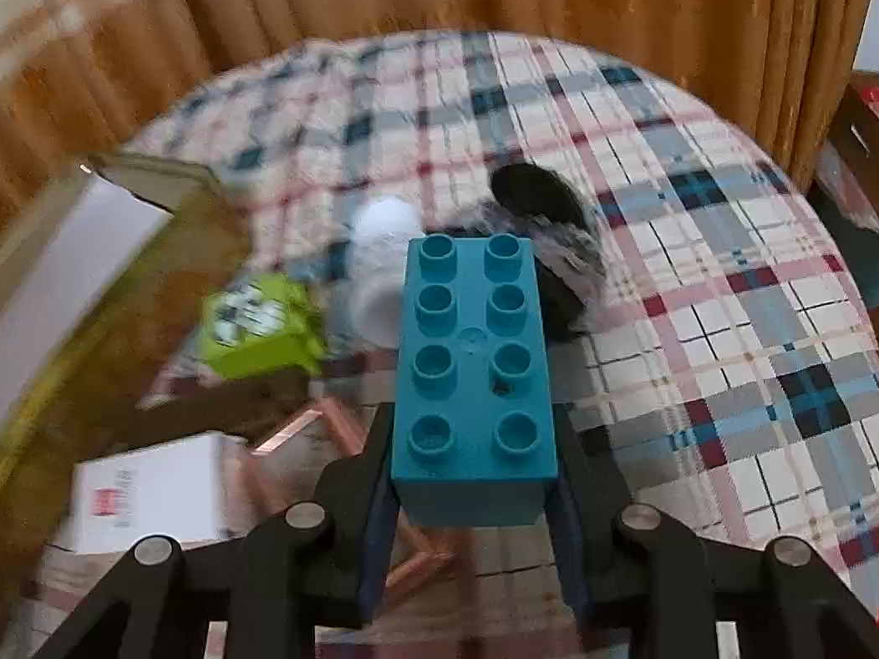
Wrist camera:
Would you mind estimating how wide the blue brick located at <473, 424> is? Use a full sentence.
In reality, the blue brick located at <473, 424> is 0.031 m wide.
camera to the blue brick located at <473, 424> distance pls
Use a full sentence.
Looking through the camera, the blue brick located at <473, 424> is about 0.097 m away.
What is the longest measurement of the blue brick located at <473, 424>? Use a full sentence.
A ruler laid along the blue brick located at <473, 424> would read about 0.068 m.
